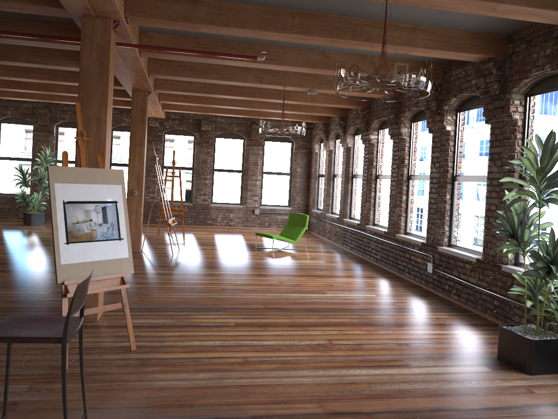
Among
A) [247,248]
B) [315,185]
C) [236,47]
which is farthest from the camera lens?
[315,185]

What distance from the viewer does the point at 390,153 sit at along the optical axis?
9.39 m

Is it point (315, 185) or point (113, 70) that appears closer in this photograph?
point (113, 70)

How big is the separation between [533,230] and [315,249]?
6.60 metres

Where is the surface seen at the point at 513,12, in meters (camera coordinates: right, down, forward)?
(2.06, -1.53, 4.24)

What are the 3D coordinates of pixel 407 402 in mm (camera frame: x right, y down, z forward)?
(930, 1551, 3484)

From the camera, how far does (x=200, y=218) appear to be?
14243 millimetres

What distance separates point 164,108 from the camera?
12111 millimetres

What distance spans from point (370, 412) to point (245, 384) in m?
0.94

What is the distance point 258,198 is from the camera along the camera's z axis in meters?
14.6

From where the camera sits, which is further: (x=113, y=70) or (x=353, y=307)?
(x=353, y=307)

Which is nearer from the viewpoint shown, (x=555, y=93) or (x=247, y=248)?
(x=555, y=93)

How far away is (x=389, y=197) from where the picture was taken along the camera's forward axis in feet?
30.5

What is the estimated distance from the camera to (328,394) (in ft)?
11.6

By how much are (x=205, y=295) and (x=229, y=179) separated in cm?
849

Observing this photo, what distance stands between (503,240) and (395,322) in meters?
1.63

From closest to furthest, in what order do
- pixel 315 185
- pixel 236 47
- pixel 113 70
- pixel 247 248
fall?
pixel 113 70
pixel 236 47
pixel 247 248
pixel 315 185

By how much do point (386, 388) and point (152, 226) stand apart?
10931 millimetres

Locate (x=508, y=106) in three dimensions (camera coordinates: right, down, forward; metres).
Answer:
(2.68, -0.95, 5.64)

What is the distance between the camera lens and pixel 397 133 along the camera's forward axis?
8.63 m

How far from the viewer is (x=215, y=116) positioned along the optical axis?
14.2 meters

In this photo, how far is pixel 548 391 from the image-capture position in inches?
150

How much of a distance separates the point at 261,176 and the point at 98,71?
9944 millimetres
